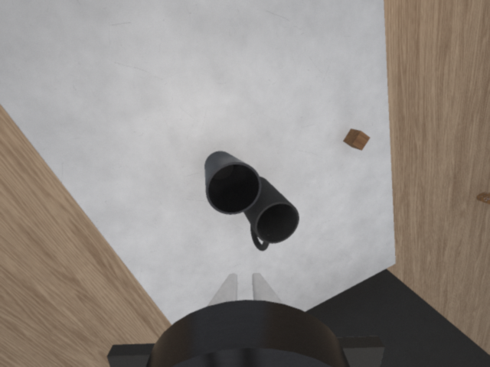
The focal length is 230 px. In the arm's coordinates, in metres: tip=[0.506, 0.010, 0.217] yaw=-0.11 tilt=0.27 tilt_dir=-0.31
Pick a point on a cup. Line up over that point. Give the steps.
Cup: pixel (230, 183)
Where the gripper would land: (207, 181)
Offset right in the picture ≈ 0.040 m
Offset up in the picture ≈ -0.024 m
Picture right, in the arm's axes = (cos(yaw), sin(yaw)) = (cos(-0.11), sin(-0.11)) = (0.994, -0.110)
Picture up, in the arm's axes = (-sin(yaw), cos(yaw)) = (0.110, 0.994)
Move = offset right · picture right + offset up · picture up = 0.040 · (0.994, -0.110) + (-0.024) · (0.110, 0.994) = (0.037, -0.028) m
New position = tip + move = (0.506, 0.010) + (0.037, -0.028) = (0.543, -0.018) m
Length of the move = √(0.037² + (-0.028)²) = 0.046 m
Lined up before moving (within 0.02 m)? 0.046 ≥ 0.02, so no
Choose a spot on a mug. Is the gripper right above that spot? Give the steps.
Mug: pixel (272, 218)
Where the gripper would land: (207, 181)
Offset right in the picture ≈ 0.103 m
Offset up in the picture ≈ -0.085 m
Picture right, in the arm's axes = (cos(yaw), sin(yaw)) = (cos(-0.11), sin(-0.11)) = (0.994, -0.110)
Picture up, in the arm's axes = (-sin(yaw), cos(yaw)) = (0.110, 0.994)
Move = offset right · picture right + offset up · picture up = 0.103 · (0.994, -0.110) + (-0.085) · (0.110, 0.994) = (0.093, -0.096) m
New position = tip + move = (0.506, 0.010) + (0.093, -0.096) = (0.599, -0.086) m
Length of the move = √(0.093² + (-0.096)²) = 0.134 m
Lined up (within 0.02 m)? 0.134 ≥ 0.02, so no
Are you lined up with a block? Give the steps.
Block: pixel (356, 139)
Where the gripper would land: (207, 181)
Offset right in the picture ≈ 0.265 m
Offset up in the picture ≈ 0.028 m
Picture right, in the arm's axes = (cos(yaw), sin(yaw)) = (cos(-0.11), sin(-0.11)) = (0.994, -0.110)
Picture up, in the arm's axes = (-sin(yaw), cos(yaw)) = (0.110, 0.994)
Move = offset right · picture right + offset up · picture up = 0.265 · (0.994, -0.110) + 0.028 · (0.110, 0.994) = (0.266, -0.001) m
New position = tip + move = (0.506, 0.010) + (0.266, -0.001) = (0.772, 0.009) m
Length of the move = √(0.266² + (-0.001)²) = 0.266 m
Lined up (within 0.02 m)? 0.266 ≥ 0.02, so no
